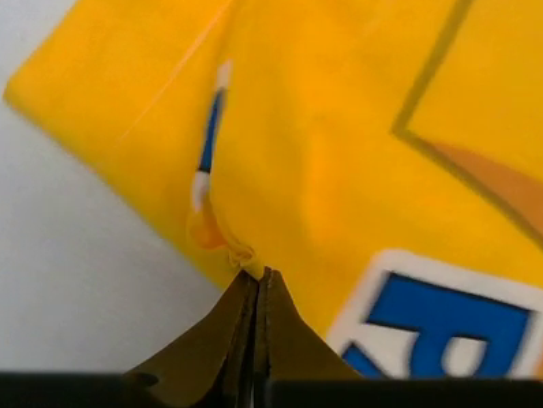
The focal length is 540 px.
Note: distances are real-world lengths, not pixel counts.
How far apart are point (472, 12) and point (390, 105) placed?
4.5 centimetres

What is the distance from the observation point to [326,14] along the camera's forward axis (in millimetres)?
196

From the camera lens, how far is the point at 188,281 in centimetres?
20.9

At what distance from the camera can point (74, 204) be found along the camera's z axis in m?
0.204

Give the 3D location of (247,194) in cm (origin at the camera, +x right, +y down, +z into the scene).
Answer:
(-0.9, -0.3, 20.3)

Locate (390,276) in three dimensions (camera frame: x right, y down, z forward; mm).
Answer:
(47, 29, 209)

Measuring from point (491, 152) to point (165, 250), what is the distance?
13.1cm

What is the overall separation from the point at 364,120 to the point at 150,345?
0.121 meters

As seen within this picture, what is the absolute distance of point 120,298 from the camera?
209mm

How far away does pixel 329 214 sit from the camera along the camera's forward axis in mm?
205

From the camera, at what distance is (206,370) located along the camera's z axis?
0.079m

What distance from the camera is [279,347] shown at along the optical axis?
0.295 ft

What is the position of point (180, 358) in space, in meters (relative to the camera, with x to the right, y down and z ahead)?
(-0.015, 0.025, 0.085)

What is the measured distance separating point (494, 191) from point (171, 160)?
0.125 metres

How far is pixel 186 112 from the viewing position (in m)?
0.199

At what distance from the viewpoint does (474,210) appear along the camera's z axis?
0.206 meters

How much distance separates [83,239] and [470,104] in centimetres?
15.6

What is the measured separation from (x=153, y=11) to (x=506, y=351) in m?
0.191
